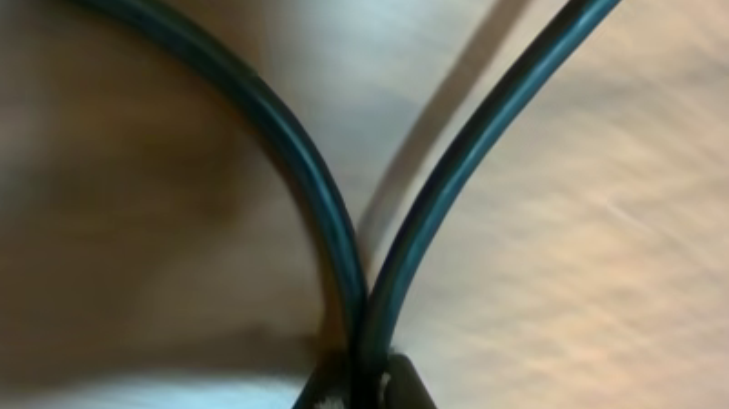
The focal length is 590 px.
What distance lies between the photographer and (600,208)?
108mm

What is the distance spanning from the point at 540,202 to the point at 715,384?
2.58 inches

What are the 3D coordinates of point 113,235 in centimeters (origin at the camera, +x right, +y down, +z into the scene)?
(-3.7, 0.4, 8.9)

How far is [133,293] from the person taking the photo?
0.092m

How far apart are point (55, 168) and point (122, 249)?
0.050 ft

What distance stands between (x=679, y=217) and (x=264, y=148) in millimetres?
80

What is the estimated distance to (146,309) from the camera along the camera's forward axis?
0.306ft

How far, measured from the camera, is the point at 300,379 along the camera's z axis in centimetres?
10.4

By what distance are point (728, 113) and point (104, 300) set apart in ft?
0.375

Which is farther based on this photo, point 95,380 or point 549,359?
point 549,359

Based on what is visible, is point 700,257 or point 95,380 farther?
point 700,257

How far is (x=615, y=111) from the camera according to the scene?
103 mm

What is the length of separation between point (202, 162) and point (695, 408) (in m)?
0.117

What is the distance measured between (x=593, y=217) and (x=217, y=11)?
7.4 cm

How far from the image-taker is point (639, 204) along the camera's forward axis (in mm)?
110

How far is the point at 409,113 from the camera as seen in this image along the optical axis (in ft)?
0.308

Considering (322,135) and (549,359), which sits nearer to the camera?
(322,135)

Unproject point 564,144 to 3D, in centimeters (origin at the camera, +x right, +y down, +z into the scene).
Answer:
(3.5, -1.1, 10.2)

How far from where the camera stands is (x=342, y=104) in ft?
0.299

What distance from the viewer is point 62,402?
0.095 metres

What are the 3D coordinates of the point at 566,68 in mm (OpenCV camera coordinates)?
(34, -23, 98)
